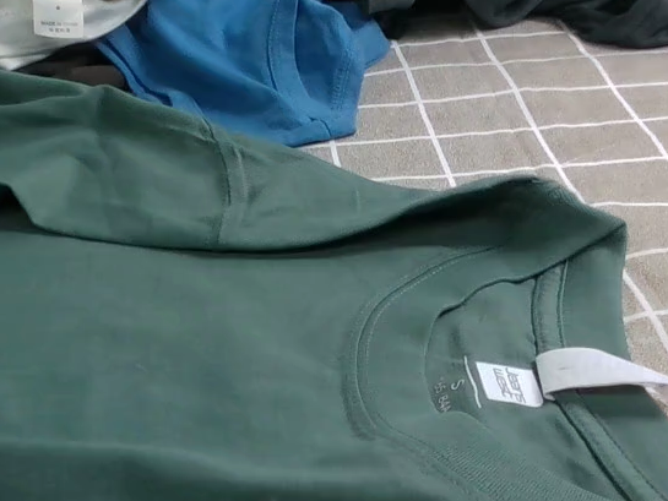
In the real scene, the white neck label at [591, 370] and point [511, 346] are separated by 2.9 cm, point to point.
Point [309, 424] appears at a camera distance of 35.6 cm.
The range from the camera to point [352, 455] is 34.4 cm.
